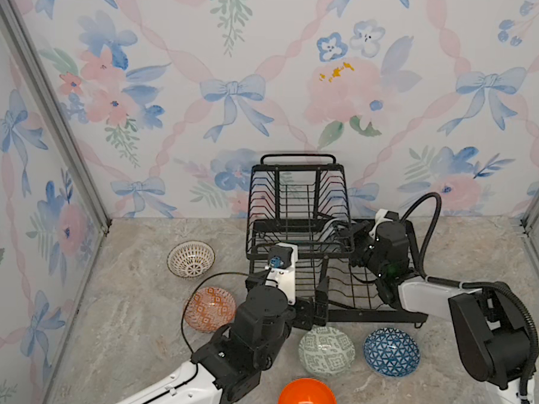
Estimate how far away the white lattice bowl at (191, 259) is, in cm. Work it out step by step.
Edge pixels: (167, 259), (215, 259)
Actual span ≈ 11.7 cm
Span in the image = 215 − 167 = 48 px
Focal length ≈ 450 px
Distance from the camera = focal length × actual span ÷ span in the image = 450 × 11.7 ÷ 48 = 109.7 cm
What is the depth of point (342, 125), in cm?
104.0
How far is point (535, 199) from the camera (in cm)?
119.3
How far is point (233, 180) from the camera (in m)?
1.159
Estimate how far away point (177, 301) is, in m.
1.065
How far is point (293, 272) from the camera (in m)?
0.679
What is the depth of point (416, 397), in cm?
91.8
